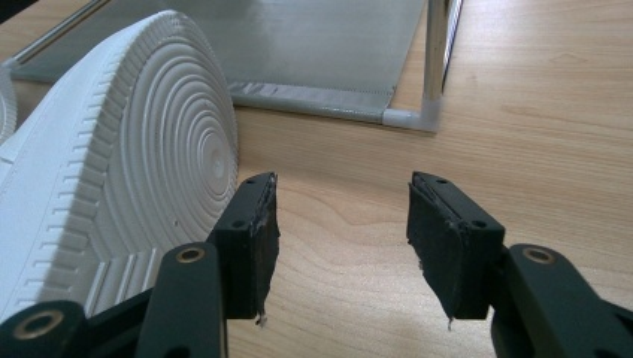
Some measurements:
(1) In this picture, how far from the camera is the point at [341, 112]?
Solution: about 0.23 m
(2) Please report the distance between the lens and the point at [547, 133].
Solution: about 0.20 m
(3) the camera and the point at [72, 284] more than 0.15 m apart? Answer yes or no.
Solution: no
(4) How far away from the viewer does the point at [175, 173] sit?
Solution: about 0.15 m
(5) Are the camera and the point at [181, 103] separated by more than 0.09 m? Answer yes or no.
Solution: yes
